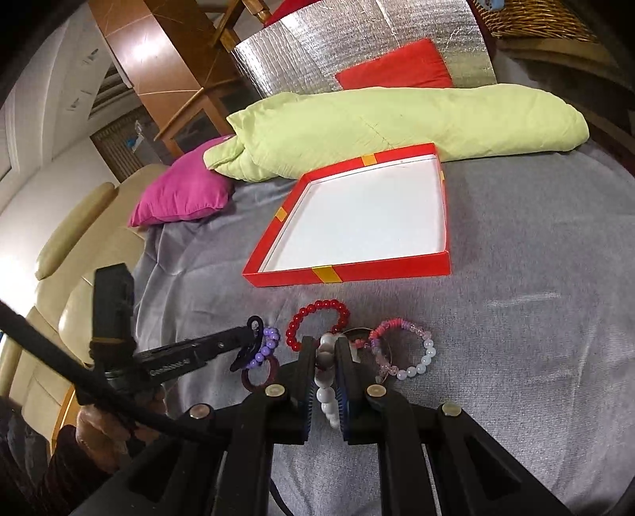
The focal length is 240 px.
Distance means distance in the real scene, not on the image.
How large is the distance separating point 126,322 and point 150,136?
14.878 ft

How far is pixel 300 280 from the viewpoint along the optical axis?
11.48 inches

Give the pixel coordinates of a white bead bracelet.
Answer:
(325, 395)

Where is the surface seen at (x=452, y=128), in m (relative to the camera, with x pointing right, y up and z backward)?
(0.213, 0.245, -0.298)

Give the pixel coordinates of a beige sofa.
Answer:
(79, 237)

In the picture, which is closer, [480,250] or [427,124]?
[480,250]

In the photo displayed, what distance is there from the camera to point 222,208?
0.598 meters

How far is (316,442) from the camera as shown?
0.167 metres

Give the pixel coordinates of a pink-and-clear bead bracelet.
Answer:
(401, 349)

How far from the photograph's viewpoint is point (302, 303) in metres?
0.276

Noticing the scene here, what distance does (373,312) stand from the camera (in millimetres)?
225

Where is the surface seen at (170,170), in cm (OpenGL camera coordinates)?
(-51.0, 37.1, -64.9)

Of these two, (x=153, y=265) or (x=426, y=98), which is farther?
(x=153, y=265)

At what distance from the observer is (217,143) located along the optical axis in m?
0.662

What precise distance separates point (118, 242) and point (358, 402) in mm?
937

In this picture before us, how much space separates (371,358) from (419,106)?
1.299 feet

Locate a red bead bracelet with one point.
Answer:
(318, 322)

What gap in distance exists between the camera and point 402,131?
0.343m

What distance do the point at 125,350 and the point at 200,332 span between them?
200mm

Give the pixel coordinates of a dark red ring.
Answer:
[258,375]

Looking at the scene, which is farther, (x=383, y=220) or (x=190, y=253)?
(x=190, y=253)

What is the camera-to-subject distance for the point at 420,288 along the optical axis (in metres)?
0.216
